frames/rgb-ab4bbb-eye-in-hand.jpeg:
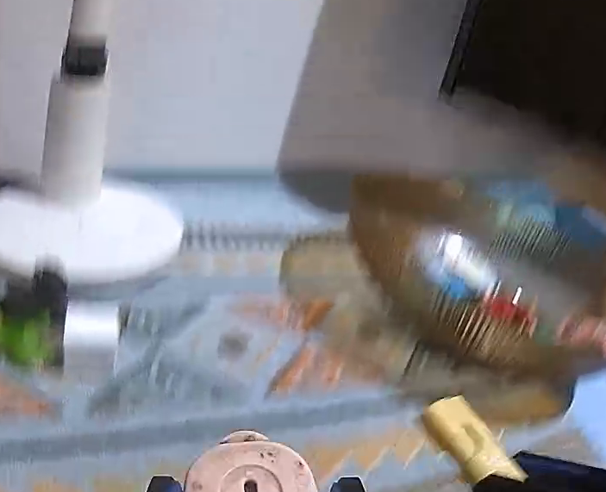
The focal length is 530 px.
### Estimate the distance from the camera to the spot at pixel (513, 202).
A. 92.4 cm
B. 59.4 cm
B

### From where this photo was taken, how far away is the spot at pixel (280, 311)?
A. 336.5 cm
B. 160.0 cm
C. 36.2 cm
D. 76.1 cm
C

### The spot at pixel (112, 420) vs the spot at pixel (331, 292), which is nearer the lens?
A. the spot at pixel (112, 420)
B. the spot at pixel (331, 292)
A

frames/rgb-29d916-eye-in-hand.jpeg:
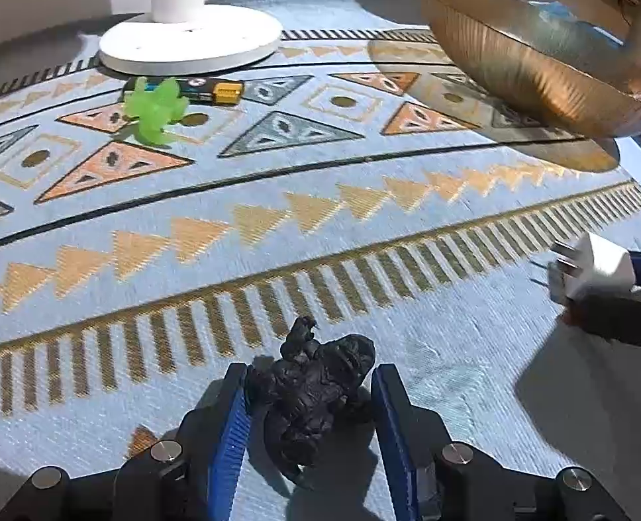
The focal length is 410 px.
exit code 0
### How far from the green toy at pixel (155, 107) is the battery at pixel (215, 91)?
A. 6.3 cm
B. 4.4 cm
B

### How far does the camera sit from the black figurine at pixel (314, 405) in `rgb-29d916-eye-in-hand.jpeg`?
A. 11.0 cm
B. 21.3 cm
A

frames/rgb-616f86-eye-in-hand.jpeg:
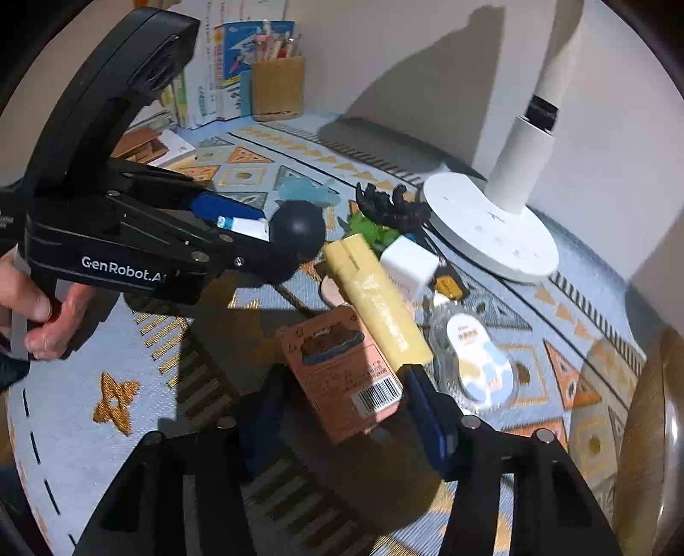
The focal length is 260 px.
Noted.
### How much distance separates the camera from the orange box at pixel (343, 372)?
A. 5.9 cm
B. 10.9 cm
B

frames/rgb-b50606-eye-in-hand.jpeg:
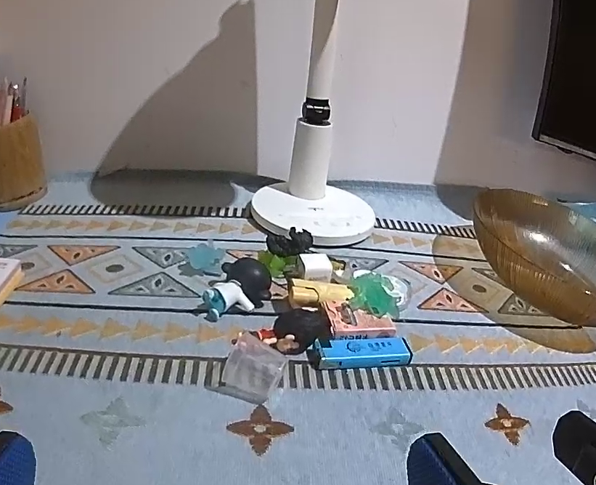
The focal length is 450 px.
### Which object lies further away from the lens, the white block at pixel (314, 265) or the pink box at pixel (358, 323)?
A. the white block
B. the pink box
A

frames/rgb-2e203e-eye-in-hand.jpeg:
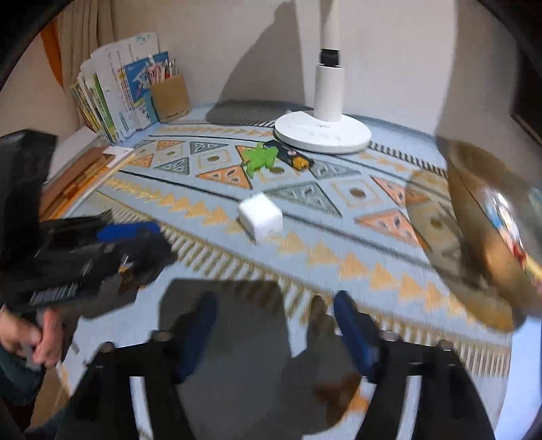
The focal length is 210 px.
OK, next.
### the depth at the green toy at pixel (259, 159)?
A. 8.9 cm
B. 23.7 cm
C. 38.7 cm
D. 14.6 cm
B

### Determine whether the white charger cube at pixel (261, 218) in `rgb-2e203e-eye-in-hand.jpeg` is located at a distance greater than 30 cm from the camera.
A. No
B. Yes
A

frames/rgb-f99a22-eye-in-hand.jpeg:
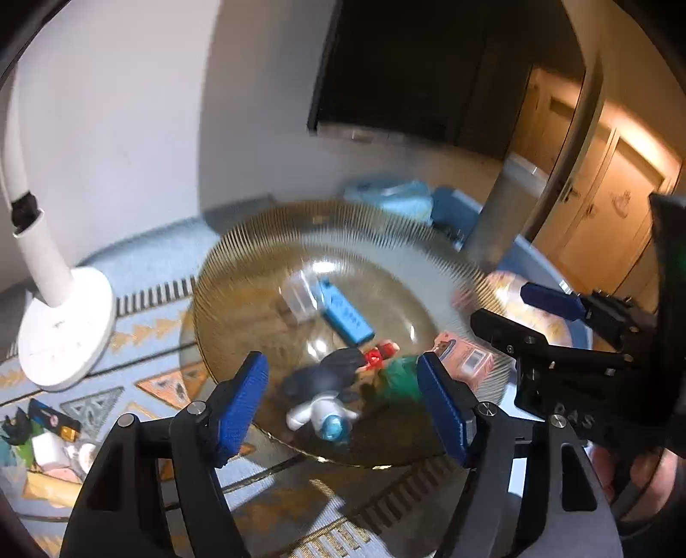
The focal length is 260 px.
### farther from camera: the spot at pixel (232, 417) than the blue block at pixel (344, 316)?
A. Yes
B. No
B

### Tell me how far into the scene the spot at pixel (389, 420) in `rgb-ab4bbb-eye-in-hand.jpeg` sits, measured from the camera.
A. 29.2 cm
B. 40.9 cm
A

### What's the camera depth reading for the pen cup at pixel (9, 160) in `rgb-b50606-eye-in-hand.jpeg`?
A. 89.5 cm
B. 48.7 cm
B

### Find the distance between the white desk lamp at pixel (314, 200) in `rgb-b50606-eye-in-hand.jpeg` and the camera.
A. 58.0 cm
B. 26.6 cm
A

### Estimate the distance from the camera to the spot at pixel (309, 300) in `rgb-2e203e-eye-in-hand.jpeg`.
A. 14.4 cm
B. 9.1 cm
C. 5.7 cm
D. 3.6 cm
A

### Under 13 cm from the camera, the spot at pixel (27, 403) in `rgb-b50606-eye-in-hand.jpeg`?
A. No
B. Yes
A

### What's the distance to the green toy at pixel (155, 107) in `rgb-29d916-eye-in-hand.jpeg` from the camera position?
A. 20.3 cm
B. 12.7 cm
A

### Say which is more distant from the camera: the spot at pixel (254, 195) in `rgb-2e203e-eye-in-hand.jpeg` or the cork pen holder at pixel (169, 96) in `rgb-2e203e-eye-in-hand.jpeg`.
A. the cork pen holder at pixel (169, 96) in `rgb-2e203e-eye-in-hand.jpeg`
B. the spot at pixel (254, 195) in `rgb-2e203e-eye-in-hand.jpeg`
A

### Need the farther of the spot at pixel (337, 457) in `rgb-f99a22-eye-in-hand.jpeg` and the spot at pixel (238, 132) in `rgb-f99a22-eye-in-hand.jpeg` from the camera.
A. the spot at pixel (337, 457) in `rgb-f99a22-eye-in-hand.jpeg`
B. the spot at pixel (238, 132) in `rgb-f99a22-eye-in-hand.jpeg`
B

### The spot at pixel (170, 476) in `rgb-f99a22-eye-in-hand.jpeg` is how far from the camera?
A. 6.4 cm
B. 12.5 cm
B

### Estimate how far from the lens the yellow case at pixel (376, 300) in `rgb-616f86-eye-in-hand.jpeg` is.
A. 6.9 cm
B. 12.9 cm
B

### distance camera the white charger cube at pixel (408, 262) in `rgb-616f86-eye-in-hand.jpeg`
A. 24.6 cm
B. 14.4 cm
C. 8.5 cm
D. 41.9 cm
B

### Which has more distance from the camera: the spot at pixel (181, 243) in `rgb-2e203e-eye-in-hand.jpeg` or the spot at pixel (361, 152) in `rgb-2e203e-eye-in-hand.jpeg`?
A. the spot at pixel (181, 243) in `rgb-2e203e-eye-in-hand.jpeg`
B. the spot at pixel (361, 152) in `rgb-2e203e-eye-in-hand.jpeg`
B

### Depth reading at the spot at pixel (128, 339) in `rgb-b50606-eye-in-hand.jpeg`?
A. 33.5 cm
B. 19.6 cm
A

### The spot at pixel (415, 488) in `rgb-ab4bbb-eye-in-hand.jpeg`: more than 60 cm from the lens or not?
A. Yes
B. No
B

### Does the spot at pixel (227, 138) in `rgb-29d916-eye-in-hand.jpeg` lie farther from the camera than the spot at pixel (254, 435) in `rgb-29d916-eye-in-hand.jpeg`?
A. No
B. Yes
B

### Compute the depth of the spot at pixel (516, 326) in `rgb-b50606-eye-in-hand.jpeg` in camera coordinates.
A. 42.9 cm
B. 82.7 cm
A

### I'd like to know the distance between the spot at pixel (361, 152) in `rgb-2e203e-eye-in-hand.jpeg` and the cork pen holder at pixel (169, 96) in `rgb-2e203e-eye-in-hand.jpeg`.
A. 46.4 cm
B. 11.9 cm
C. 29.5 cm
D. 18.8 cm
A

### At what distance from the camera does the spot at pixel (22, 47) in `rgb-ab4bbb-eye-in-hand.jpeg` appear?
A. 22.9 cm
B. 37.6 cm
B

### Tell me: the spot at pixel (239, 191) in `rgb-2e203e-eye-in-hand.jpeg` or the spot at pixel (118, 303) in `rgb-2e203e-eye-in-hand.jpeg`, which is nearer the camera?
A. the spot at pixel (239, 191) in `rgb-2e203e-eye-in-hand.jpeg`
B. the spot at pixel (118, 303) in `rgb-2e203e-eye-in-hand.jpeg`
B

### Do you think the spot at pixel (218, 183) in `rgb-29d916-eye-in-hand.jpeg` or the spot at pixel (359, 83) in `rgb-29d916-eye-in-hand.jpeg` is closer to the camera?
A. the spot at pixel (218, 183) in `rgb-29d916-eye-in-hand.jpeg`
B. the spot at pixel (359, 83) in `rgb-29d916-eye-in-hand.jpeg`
A

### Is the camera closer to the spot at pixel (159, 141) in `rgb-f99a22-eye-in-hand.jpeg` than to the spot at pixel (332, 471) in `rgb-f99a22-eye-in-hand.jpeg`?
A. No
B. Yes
A

